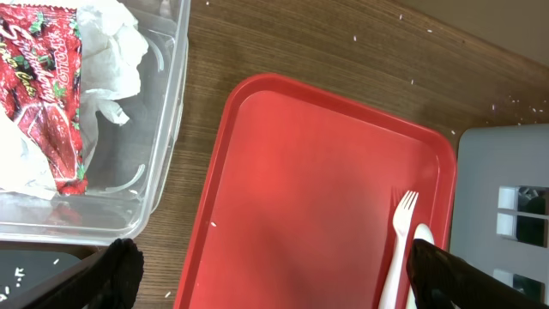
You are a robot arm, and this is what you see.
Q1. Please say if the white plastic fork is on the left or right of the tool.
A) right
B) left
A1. A)

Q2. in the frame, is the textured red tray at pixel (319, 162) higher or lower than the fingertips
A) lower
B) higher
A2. B)

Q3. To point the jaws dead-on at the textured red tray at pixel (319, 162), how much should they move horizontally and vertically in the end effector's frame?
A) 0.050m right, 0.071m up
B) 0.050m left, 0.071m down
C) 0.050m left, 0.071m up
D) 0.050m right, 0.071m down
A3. D)

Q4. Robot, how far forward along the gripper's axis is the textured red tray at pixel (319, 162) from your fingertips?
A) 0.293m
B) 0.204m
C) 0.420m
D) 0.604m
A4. B)

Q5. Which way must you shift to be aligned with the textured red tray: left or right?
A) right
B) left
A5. A)

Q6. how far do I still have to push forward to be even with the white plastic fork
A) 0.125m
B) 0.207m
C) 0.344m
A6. B)

